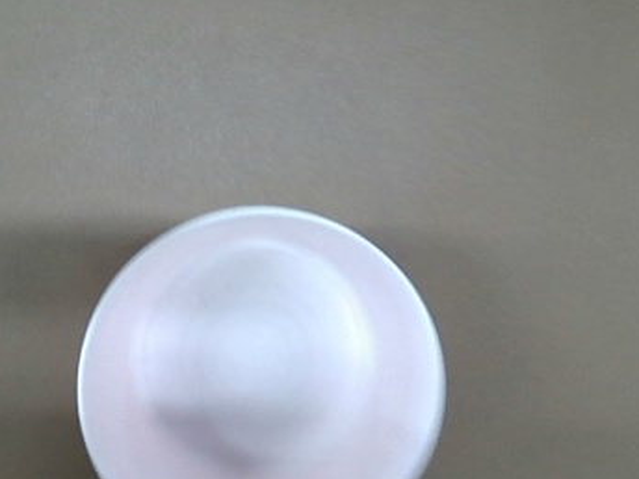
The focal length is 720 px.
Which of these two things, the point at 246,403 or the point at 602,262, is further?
the point at 602,262

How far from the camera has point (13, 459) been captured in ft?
0.881

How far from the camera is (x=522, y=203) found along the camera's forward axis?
0.288m

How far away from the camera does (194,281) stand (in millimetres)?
265

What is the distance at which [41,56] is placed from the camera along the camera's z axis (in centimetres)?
25.5

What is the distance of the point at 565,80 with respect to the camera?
0.287 m

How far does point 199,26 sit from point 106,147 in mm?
57

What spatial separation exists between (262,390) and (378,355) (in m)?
0.046

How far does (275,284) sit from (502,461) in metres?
0.118

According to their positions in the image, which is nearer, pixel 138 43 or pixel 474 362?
pixel 138 43

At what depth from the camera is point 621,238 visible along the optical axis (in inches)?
11.62

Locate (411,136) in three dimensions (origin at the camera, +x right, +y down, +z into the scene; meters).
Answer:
(0.034, -0.039, 0.280)

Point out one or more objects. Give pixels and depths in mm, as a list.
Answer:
- pink bowl (260, 381): 273 mm

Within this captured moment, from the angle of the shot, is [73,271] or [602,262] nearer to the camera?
[73,271]

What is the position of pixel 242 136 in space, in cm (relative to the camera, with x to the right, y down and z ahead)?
(-2.9, -3.9, 27.0)

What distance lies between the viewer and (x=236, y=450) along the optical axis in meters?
0.271

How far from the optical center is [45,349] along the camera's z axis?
26.6 cm

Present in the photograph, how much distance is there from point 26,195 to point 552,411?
222mm
